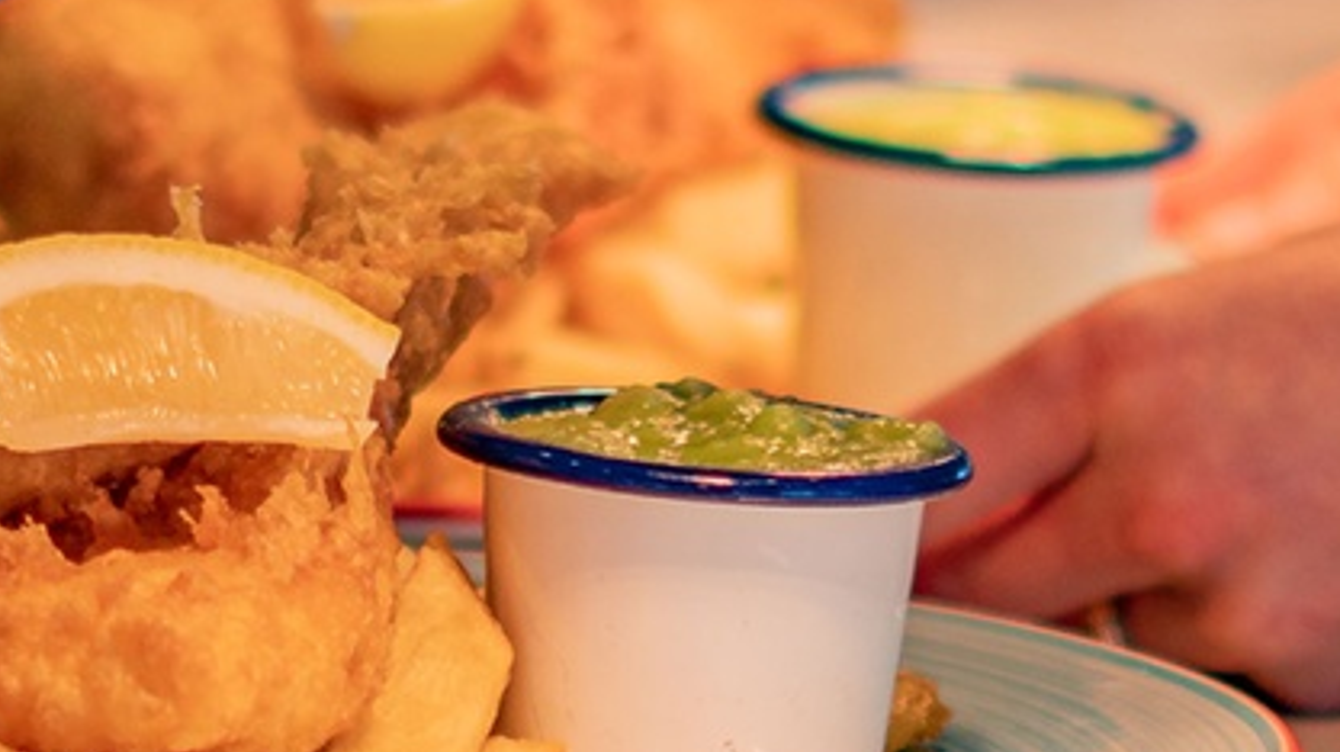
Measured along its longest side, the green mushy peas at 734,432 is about 57 millimetres.
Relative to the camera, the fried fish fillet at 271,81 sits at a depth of 928 millimetres.
